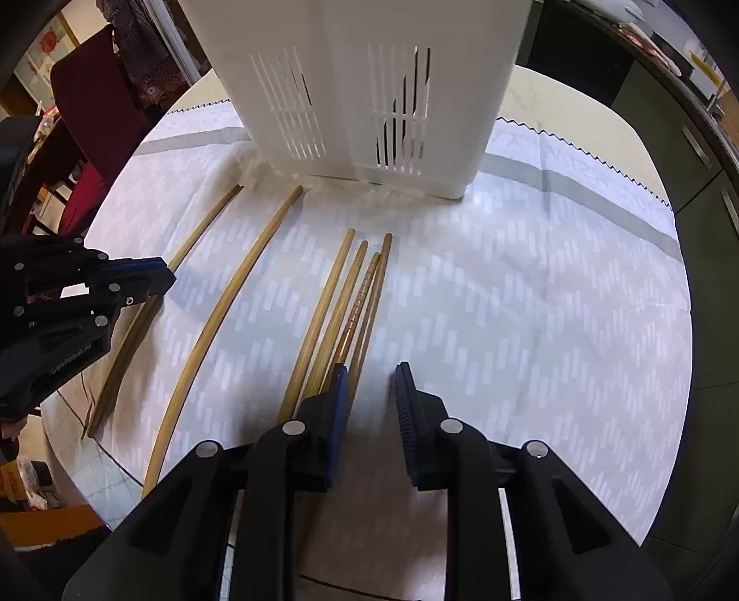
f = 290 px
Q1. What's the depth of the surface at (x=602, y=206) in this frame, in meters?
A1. about 0.152 m

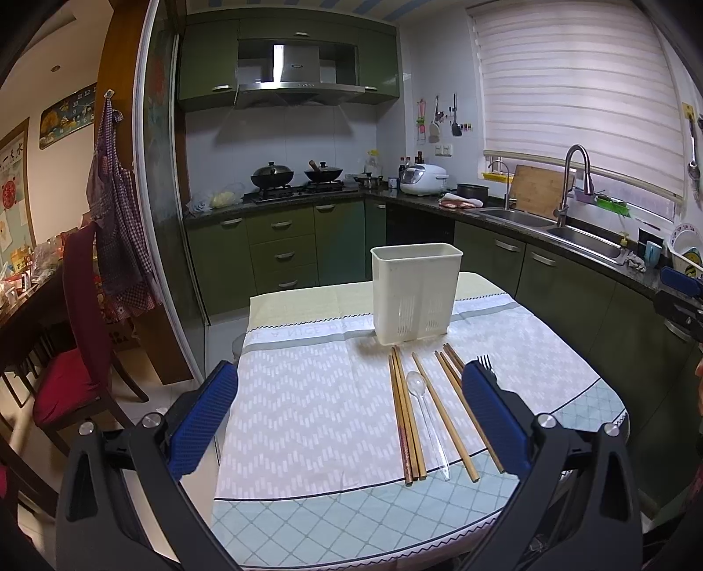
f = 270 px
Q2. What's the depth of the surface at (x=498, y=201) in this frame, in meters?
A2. about 1.503 m

